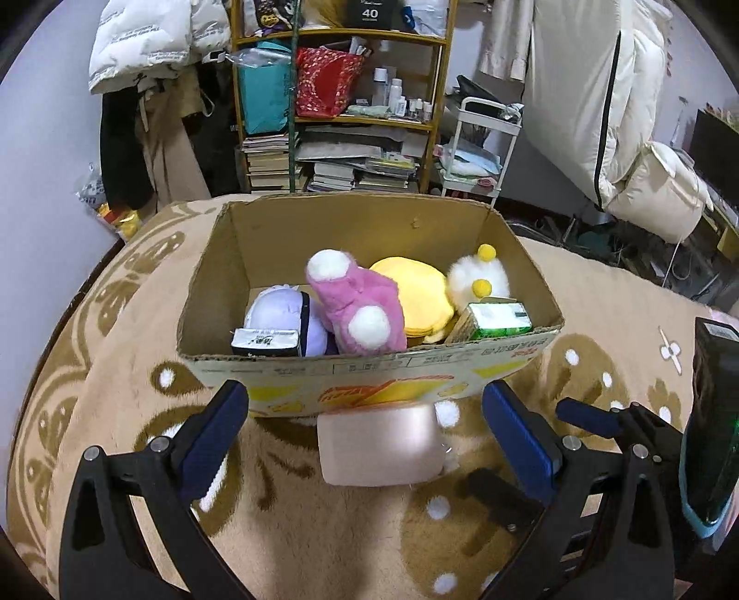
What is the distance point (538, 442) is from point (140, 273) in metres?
0.452

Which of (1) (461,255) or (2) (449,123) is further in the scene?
(2) (449,123)

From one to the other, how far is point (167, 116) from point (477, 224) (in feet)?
3.300

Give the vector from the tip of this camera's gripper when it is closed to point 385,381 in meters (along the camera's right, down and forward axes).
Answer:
(0.013, 0.014, 0.038)

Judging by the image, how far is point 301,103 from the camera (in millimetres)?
746

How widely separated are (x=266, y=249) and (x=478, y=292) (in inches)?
7.33

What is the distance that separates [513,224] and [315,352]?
3.756ft

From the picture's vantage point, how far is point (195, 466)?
0.061 metres

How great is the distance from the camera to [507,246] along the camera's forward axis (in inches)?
8.87

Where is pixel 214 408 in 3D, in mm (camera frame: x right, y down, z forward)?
(-51, 36, 82)

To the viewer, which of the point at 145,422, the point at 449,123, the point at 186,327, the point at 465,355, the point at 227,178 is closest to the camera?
the point at 186,327

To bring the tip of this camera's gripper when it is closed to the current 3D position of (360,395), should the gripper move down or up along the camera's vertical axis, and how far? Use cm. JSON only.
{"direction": "down", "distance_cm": 2.8}

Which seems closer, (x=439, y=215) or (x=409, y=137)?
(x=439, y=215)

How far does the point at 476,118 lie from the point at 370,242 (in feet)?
2.160

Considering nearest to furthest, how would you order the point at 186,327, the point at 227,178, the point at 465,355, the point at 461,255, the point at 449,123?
the point at 186,327
the point at 465,355
the point at 461,255
the point at 449,123
the point at 227,178

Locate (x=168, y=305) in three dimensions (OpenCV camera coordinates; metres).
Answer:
(-0.222, 0.004, 0.266)

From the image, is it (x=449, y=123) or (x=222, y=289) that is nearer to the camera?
(x=222, y=289)

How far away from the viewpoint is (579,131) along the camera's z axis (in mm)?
462

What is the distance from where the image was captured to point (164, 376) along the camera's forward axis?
211 mm

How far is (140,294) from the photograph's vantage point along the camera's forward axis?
0.271 m

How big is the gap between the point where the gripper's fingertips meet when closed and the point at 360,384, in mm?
38

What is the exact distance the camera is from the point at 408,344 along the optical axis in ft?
0.798

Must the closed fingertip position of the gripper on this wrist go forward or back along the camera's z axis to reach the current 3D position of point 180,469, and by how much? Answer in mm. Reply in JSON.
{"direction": "back", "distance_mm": 76}

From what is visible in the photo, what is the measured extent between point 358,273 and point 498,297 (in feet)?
0.412

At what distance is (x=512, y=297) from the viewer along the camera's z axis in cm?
22.3

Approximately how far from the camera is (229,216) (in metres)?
0.209

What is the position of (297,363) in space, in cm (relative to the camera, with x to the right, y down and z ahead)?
(-3.2, 2.9, 13.1)
